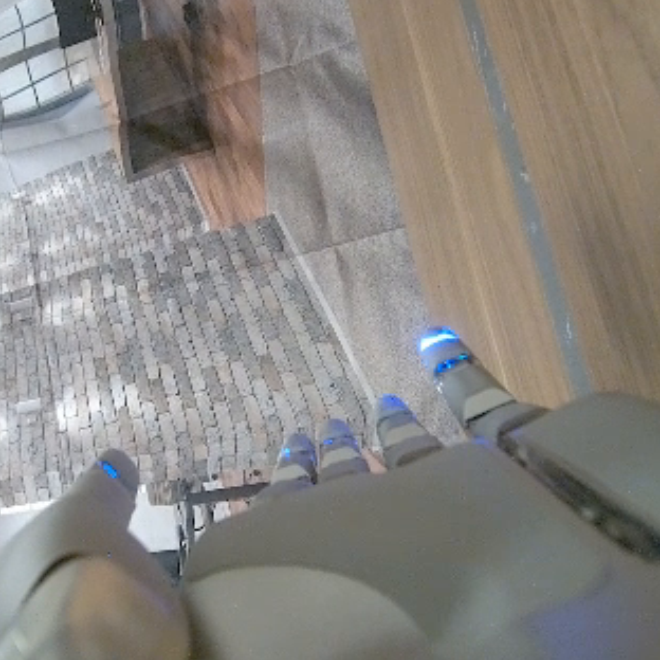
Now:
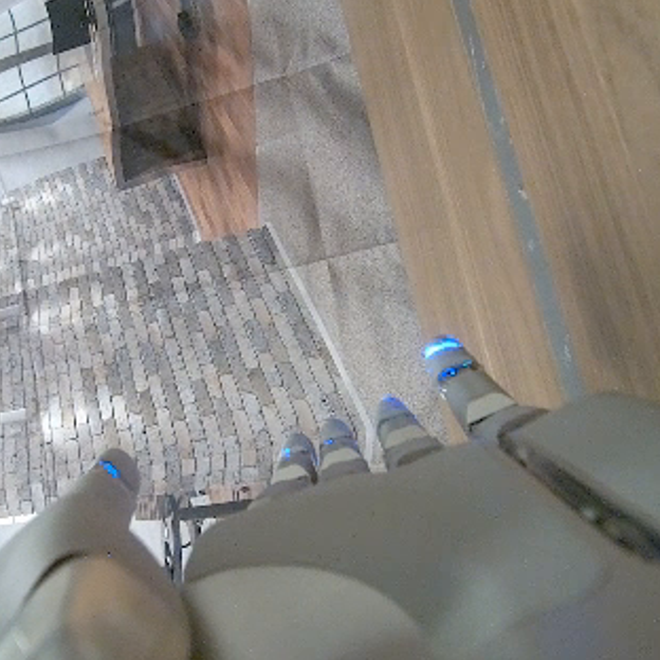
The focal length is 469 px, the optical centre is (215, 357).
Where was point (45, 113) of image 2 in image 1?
[54, 107]
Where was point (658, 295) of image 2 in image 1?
[652, 271]
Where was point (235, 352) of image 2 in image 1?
[246, 339]
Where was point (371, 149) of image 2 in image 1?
[377, 135]
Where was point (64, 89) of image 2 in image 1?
[72, 83]
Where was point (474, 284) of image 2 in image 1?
[480, 267]
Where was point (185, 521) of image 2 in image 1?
[197, 505]
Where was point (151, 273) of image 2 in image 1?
[161, 264]
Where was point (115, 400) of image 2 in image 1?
[127, 389]
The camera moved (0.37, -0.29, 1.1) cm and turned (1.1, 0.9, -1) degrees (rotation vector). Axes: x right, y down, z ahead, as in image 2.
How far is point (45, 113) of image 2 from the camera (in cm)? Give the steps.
Match in image 1: (54, 107)
Lens distortion: small, but non-square pixels can throw off triangulation
Depth by eye: about 64.4 cm
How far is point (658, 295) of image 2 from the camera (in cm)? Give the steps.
Match in image 1: (652, 271)
Lens distortion: small, but non-square pixels can throw off triangulation
Depth by eye: about 15.4 cm
